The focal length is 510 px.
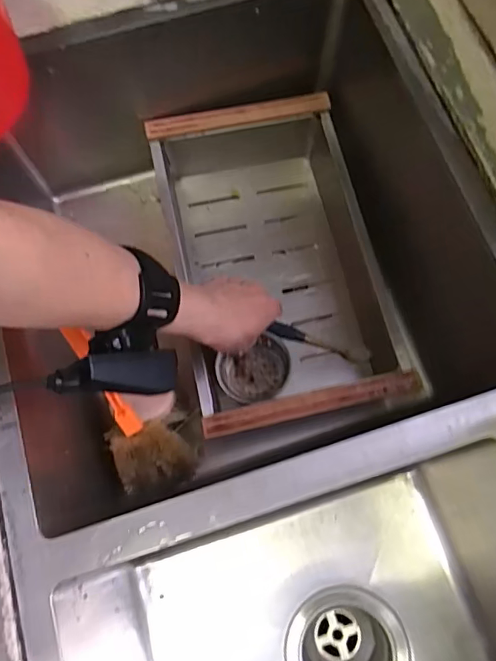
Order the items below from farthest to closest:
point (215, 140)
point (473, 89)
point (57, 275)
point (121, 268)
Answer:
point (215, 140), point (473, 89), point (121, 268), point (57, 275)

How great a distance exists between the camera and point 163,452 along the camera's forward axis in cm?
46.6

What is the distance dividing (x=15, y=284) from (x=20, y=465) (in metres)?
0.15

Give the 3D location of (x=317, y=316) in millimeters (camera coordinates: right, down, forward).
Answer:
(77, -16, 563)

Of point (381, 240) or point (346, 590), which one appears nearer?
point (346, 590)

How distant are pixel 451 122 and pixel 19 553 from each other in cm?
44.6

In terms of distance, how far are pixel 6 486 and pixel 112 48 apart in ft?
1.23

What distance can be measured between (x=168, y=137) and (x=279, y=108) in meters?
0.12

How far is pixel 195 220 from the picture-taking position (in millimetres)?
596

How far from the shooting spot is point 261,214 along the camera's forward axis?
60.0cm

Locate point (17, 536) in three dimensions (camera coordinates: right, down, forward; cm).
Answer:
(-14.6, 13.1, 32.1)

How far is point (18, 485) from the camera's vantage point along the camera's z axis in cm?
33.4

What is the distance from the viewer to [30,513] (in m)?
0.33

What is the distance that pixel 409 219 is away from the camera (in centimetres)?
79.2

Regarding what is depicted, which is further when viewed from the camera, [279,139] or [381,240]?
[381,240]

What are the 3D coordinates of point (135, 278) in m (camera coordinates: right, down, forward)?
(-0.071, -0.033, 0.321)

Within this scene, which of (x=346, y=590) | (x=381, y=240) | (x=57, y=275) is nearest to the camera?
(x=57, y=275)

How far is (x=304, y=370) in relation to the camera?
0.55 m

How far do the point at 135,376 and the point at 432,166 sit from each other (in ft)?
1.84

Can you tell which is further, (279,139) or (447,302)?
(447,302)

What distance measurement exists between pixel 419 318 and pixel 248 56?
1.829 feet

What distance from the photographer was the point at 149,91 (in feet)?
1.68

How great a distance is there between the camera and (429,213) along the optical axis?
773mm
